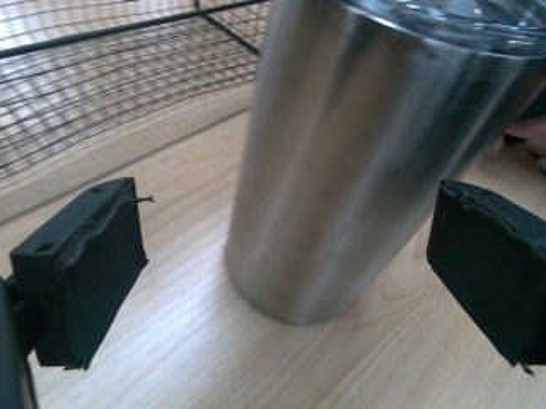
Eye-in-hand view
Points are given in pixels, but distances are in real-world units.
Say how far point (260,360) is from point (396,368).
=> Point (396,368) lies at a distance from point (260,360) of about 2.9 in.
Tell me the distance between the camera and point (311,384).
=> In camera coordinates, point (311,384) has a depth of 7.3 in.
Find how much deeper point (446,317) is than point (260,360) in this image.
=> Along the optical axis, point (446,317) is offset behind point (260,360) by 1.4 in.
